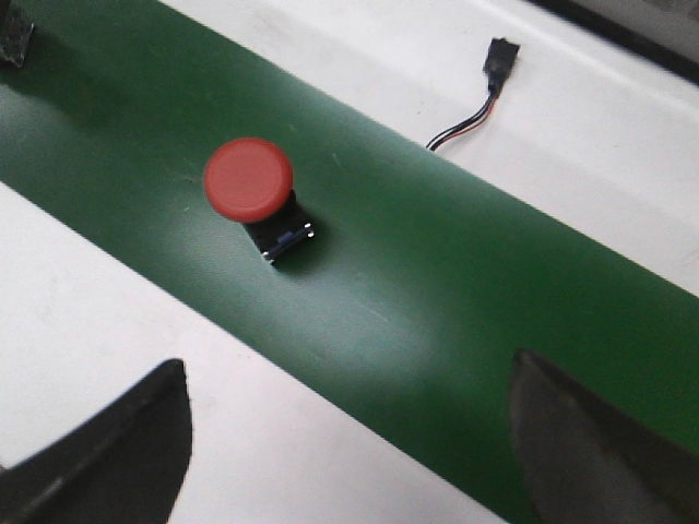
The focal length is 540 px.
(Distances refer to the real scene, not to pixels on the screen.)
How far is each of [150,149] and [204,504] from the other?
0.709ft

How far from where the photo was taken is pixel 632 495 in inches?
2.72

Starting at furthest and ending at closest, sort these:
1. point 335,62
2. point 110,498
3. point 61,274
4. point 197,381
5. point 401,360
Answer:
point 335,62 > point 61,274 > point 197,381 > point 401,360 > point 110,498

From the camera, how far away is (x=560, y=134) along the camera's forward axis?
375 mm

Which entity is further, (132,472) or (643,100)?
(643,100)

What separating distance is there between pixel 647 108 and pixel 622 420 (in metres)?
0.360

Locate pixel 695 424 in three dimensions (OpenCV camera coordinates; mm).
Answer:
(169, 85, 263)

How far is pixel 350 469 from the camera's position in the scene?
1.084 ft

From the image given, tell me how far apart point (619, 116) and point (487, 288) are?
0.616ft

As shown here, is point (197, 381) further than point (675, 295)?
Yes

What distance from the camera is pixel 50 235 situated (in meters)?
0.380

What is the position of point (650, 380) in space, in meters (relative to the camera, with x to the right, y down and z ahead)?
(0.151, 0.065, 0.269)

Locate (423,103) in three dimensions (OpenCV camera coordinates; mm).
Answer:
(55, -105, 385)

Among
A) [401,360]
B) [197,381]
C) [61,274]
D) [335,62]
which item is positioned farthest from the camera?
[335,62]

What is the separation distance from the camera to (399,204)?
0.297 metres

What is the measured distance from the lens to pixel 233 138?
12.31 inches

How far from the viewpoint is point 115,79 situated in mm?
329

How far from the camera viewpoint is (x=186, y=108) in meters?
0.321

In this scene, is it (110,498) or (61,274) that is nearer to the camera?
(110,498)

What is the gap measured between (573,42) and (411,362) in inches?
10.82

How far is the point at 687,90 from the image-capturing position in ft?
1.253

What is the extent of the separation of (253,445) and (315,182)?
168mm

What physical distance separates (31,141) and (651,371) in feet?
1.193
